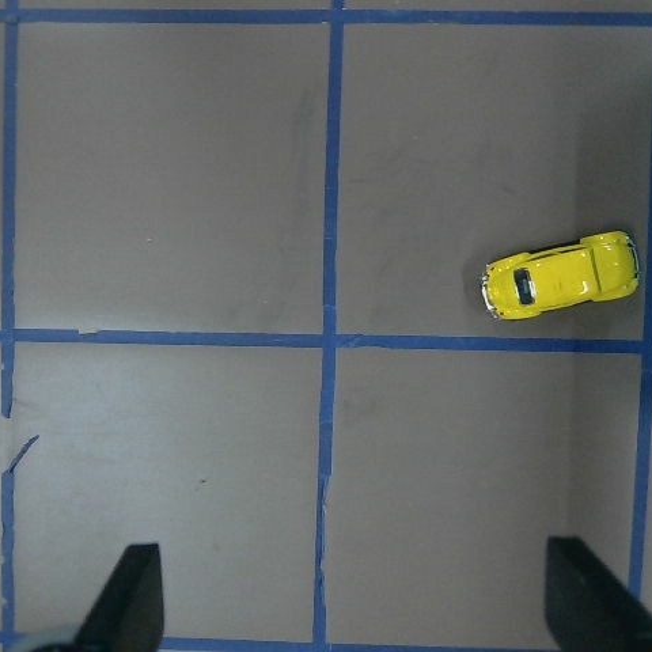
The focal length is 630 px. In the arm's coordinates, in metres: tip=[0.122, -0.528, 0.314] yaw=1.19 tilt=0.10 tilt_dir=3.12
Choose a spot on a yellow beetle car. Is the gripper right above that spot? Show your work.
Yellow beetle car: at (594, 268)
Spot straight below the gripper: (336, 403)
Offset right in the image ~ 0.180 m
Offset up in the image ~ 0.096 m
Image right, in the arm's axes = (cos(yaw), sin(yaw)) = (cos(1.19), sin(1.19)) = (0.372, 0.928)
Image up, in the arm's axes = (-sin(yaw), cos(yaw)) = (-0.928, 0.372)
Move = offset right * image right + offset up * image up = 0.180 * (0.372, 0.928) + 0.096 * (-0.928, 0.372) = (-0.022, 0.203) m
New position = tip + move = (0.122, -0.528) + (-0.022, 0.203) = (0.100, -0.325) m
Length of the move = sqrt((-0.022)**2 + 0.203**2) = 0.204 m
Lined up (within 0.02 m)? 0.204 >= 0.02, so no
